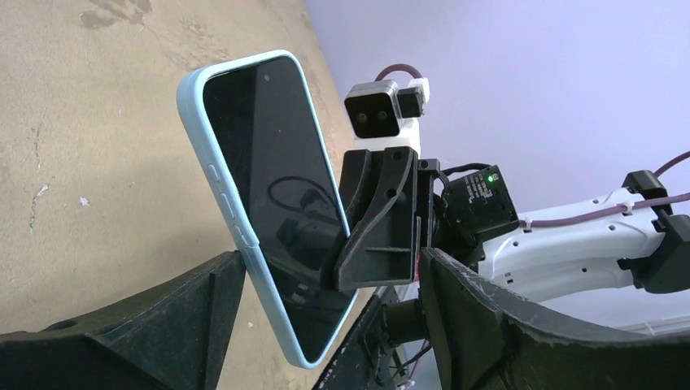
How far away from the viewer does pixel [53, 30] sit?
roughly 0.233 meters
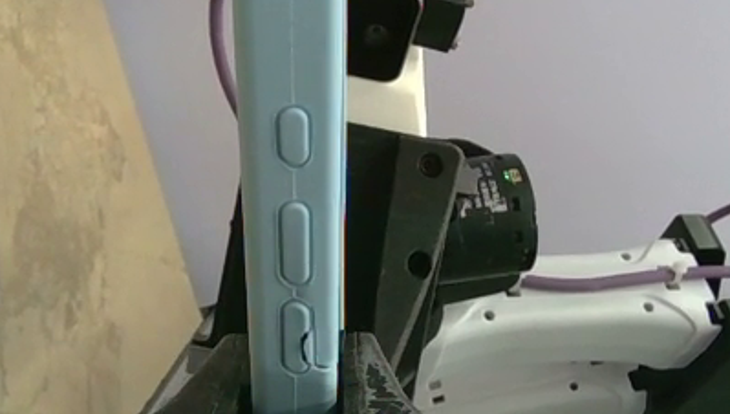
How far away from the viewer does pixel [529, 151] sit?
roughly 0.788 meters
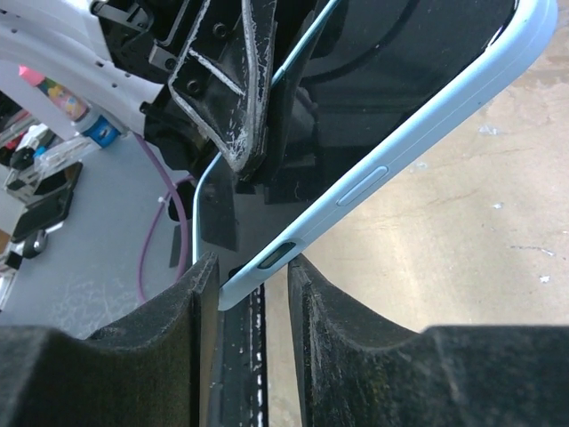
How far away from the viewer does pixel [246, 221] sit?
roughly 0.149 meters
